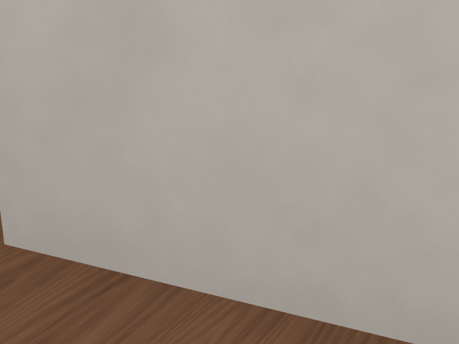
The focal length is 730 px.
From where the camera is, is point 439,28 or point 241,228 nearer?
point 439,28

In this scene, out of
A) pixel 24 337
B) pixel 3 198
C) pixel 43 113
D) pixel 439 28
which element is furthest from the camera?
pixel 3 198

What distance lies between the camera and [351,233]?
0.974ft

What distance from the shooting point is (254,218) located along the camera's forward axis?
0.314 m

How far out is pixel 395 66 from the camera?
0.266 metres

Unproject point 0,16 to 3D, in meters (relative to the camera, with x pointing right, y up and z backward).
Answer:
(-0.105, 0.071, -0.333)

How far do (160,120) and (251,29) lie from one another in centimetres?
6.0

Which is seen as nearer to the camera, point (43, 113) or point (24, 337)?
point (24, 337)

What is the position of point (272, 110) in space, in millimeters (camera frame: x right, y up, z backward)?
(17, 25, -292)

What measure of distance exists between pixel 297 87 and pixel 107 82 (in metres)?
0.089

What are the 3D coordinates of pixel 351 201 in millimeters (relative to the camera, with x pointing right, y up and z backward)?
(49, -12, -292)

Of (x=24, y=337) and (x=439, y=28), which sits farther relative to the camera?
(x=24, y=337)

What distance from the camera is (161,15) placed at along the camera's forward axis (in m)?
0.298

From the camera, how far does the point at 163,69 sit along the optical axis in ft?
1.006

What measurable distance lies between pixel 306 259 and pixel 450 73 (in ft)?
0.327

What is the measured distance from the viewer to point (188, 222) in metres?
0.329

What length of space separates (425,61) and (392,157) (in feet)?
0.128

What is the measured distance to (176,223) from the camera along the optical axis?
1.089ft

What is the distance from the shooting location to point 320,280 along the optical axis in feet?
1.019

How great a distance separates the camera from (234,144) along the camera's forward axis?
12.00 inches

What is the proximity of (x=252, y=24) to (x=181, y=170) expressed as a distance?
0.075 m

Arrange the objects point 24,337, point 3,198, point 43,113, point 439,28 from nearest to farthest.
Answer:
1. point 439,28
2. point 24,337
3. point 43,113
4. point 3,198

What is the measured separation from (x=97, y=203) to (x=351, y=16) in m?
0.152
